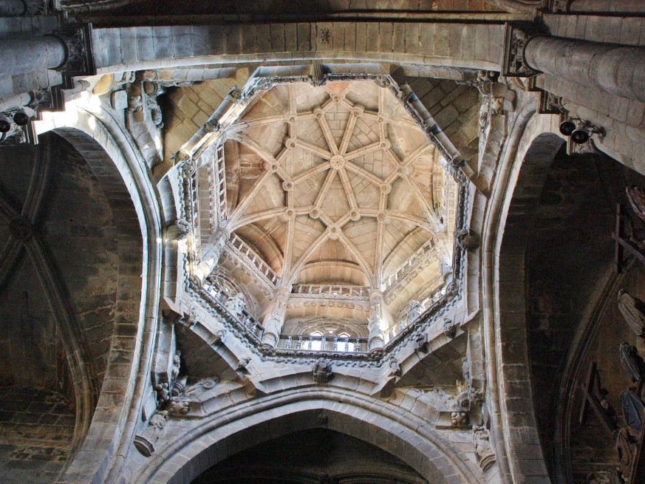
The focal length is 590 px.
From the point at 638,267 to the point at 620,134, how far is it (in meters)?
6.44

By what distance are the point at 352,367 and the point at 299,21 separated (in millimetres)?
8371

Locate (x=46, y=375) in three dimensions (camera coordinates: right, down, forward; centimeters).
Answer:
(-638, 310, 1369)

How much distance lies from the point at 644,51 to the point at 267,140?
19.9 m

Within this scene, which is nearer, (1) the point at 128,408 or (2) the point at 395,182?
(1) the point at 128,408

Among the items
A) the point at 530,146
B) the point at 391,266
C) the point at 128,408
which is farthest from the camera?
the point at 391,266

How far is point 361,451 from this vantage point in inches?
536

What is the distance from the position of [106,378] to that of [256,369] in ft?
12.2

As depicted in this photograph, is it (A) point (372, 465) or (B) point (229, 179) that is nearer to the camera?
(A) point (372, 465)

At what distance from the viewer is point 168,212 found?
1336cm

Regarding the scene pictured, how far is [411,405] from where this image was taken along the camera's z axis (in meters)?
13.1

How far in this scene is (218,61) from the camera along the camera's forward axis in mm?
10668

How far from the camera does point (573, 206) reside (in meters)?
11.5

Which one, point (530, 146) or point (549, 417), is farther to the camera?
point (549, 417)

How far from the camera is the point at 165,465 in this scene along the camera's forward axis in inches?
449

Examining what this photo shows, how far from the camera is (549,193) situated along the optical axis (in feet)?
37.2

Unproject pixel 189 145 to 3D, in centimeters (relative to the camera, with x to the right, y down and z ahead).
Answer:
(-285, -207, 1267)

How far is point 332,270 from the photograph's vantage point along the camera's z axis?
993 inches

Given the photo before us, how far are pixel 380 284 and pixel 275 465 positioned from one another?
10474 mm

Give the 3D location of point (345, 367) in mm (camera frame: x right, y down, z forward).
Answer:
(574, 3141, 14772)

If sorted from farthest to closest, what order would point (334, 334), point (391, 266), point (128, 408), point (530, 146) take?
point (391, 266) > point (334, 334) > point (128, 408) > point (530, 146)

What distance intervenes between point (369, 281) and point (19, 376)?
1320cm

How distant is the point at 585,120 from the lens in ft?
23.0
